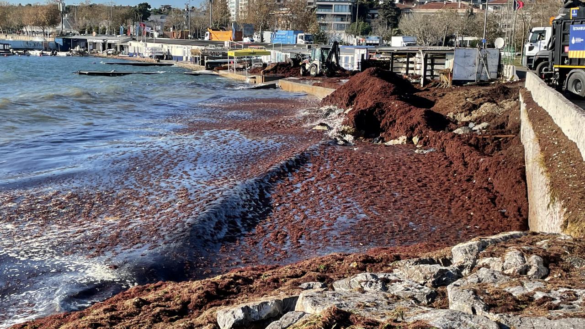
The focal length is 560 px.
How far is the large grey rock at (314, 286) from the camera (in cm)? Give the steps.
Edge pixels: (298, 286), (326, 284)
Physical size ≈ 33.0 cm
Size in pixels = √((326 - 298)² + (286 - 284)²) = 28 px
Depth = focal length · physical size / size in pixels = 560 · 33.0 / 28 = 660.0 cm
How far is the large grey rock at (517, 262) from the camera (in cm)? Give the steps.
Edge pixels: (515, 249), (515, 274)
Physical size ≈ 27.9 cm
Size in pixels = 274 - 249 = 25 px
Depth = focal length · physical size / size in pixels = 560 · 27.9 / 25 = 625.0 cm
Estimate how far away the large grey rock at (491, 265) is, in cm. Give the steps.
Edge pixels: (477, 261), (502, 265)
Physical size ≈ 29.5 cm
Size in pixels = √((502 - 477)² + (265 - 261)²) = 25 px
Depth = focal length · physical size / size in pixels = 560 · 29.5 / 25 = 660.8 cm
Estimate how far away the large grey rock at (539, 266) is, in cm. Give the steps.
Edge pixels: (535, 254), (535, 279)
Physical size ≈ 26.5 cm
Size in pixels = 279 - 254 = 25 px
Depth = focal length · physical size / size in pixels = 560 · 26.5 / 25 = 593.6 cm
